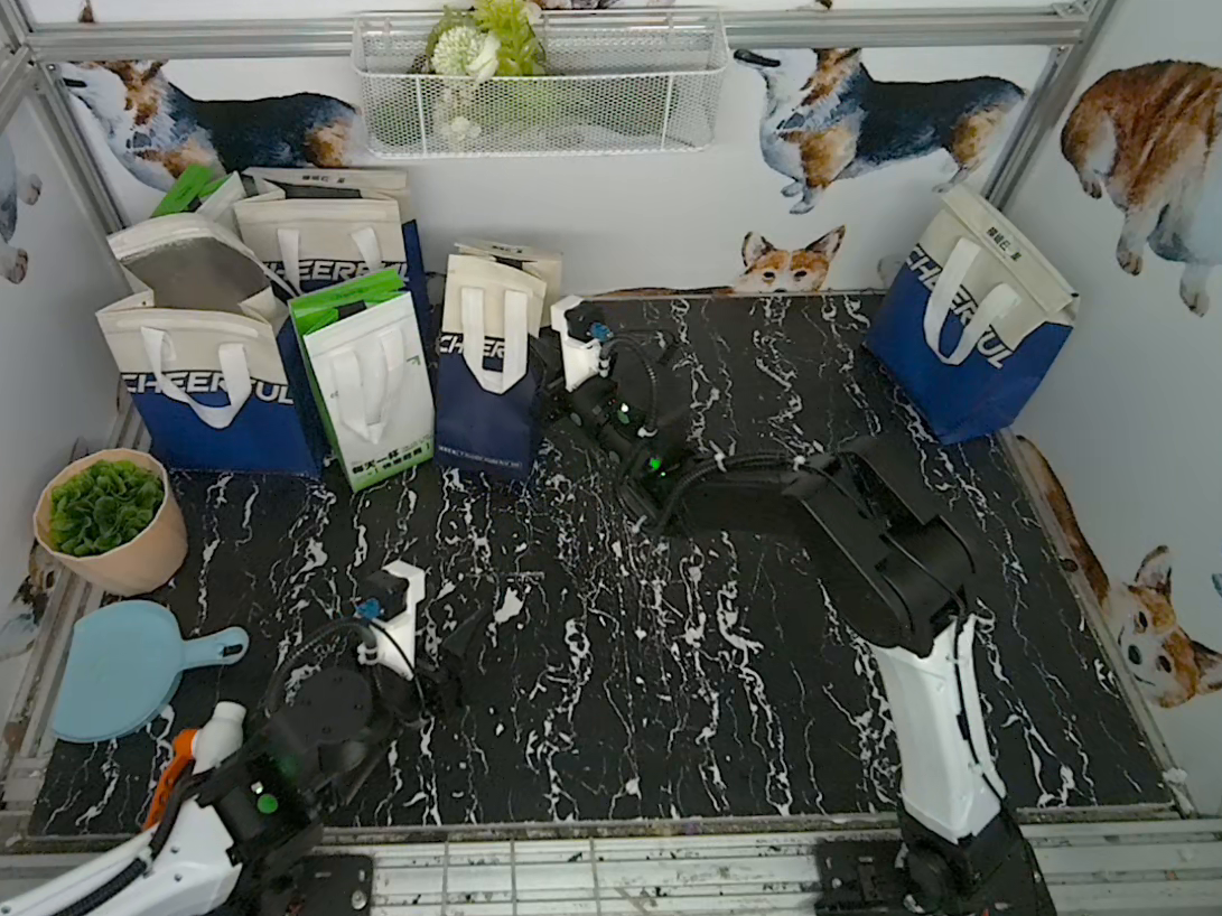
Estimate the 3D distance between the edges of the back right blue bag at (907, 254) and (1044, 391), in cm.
23.2
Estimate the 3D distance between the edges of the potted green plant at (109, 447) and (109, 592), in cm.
15.9
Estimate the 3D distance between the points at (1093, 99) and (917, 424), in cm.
43.2
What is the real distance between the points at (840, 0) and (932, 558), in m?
0.66
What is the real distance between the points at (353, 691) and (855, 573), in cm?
36.8
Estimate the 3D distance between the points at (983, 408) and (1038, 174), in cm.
30.8
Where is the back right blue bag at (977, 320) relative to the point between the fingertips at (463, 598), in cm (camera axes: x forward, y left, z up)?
18.0, -58.7, 27.6
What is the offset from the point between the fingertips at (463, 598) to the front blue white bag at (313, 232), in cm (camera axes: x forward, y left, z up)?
19.5, 19.1, 38.2
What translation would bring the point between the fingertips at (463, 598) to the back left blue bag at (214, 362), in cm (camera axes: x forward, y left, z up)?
8.6, 26.8, 22.6
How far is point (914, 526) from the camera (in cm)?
59.2
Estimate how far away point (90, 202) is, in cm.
108.2
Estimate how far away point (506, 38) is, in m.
0.83
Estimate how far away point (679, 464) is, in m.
0.82
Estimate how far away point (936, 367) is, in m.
1.02
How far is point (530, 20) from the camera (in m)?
0.87
